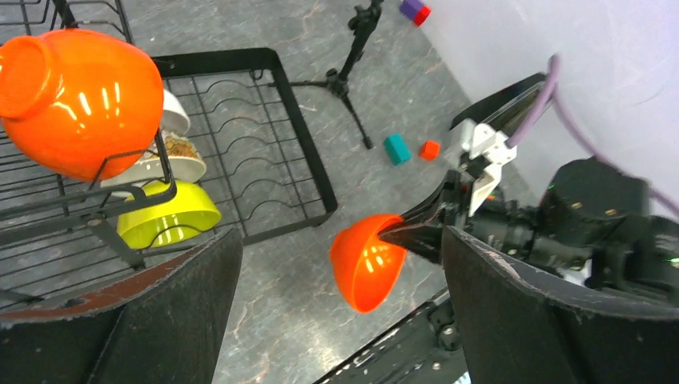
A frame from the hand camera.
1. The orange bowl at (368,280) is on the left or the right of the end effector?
Right.
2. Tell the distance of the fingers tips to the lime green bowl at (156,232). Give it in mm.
Approximately 356 mm.
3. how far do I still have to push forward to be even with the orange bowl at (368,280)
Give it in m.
Approximately 0.100 m.
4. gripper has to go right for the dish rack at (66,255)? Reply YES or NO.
NO.
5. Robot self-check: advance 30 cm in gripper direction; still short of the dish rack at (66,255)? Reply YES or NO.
NO.
